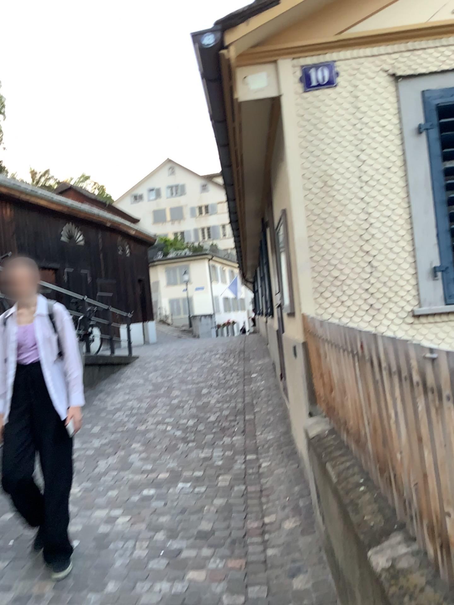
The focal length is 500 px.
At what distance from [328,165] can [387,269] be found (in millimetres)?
723

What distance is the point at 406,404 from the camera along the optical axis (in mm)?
1200

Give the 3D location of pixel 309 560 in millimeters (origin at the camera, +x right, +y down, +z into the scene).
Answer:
(436, 1374, 2613)

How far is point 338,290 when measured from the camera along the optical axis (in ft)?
9.93

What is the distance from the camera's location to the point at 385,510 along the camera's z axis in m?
1.59

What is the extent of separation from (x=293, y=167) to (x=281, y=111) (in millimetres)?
396

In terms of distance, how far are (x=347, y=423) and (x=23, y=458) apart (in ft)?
5.87

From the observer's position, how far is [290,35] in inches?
121

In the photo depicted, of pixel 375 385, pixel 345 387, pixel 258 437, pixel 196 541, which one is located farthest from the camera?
pixel 258 437

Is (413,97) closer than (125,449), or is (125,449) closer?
(413,97)

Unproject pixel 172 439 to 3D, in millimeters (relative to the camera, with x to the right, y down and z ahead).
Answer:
(-530, 1427, 4992)

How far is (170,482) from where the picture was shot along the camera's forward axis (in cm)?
391

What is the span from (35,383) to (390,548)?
2002mm

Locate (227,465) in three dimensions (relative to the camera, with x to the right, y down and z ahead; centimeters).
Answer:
(1, 140, 413)

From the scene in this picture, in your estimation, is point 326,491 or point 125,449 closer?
point 326,491

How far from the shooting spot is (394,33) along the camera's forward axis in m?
3.02

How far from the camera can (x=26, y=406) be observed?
107 inches

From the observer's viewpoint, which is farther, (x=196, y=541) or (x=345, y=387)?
(x=196, y=541)

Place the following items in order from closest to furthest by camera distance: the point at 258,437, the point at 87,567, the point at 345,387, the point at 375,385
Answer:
the point at 375,385 → the point at 345,387 → the point at 87,567 → the point at 258,437

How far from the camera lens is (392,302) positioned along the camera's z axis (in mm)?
2979

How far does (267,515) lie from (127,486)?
1249 millimetres

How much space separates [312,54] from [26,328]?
2.36 meters

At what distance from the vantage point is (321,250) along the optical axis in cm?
305
